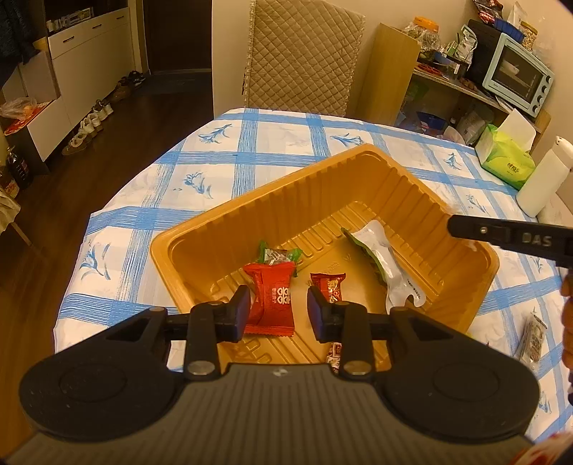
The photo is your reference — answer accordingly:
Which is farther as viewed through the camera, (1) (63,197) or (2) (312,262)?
(1) (63,197)

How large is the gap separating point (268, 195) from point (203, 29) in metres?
2.71

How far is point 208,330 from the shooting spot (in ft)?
0.26

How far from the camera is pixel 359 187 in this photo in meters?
0.32

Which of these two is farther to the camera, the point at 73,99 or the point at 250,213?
the point at 73,99

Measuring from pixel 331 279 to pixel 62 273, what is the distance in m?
1.30

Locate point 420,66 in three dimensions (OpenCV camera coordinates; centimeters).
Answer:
(50.7, -57.9, 74.1)

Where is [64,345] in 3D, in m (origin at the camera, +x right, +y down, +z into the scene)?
(-0.212, 0.117, 0.179)

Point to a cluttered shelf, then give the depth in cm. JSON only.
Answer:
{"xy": [465, 82], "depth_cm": 77.2}

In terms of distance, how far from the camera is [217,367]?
0.06 m

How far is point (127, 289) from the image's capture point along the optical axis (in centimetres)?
22.8

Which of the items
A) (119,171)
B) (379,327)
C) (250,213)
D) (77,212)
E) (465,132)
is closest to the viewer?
(379,327)

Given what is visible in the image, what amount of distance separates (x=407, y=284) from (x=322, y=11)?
979 millimetres

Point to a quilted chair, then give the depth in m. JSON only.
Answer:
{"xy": [301, 57], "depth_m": 0.865}

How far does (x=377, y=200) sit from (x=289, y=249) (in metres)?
0.13

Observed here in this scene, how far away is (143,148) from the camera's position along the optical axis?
153.4cm

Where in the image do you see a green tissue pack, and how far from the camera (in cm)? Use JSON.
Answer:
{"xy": [505, 161], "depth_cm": 40.5}

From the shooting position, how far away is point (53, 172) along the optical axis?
132.2 cm

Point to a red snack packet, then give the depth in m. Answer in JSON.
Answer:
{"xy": [273, 300], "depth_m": 0.212}

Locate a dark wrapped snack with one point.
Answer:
[533,336]

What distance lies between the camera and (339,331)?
0.305 feet

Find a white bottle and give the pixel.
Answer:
[544,178]

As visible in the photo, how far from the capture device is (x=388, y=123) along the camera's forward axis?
0.92m
